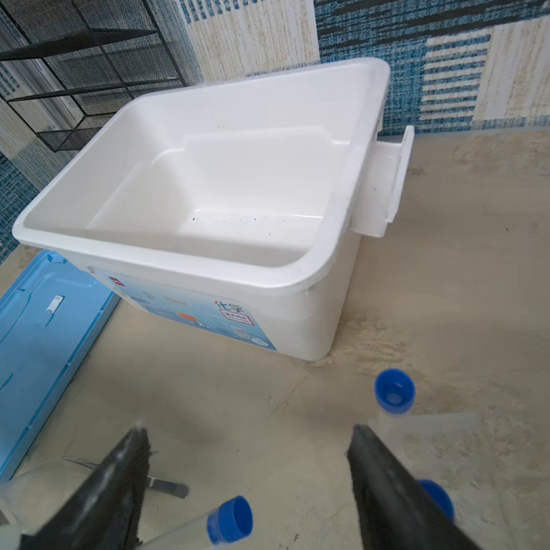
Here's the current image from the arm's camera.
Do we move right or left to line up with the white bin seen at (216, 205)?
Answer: left
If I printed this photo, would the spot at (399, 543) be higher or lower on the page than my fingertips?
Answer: lower
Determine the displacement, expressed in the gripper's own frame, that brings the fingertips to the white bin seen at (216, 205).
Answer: 4.7 cm left; 4.5 cm down; 41.5 cm forward
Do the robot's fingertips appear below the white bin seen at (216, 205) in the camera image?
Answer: yes
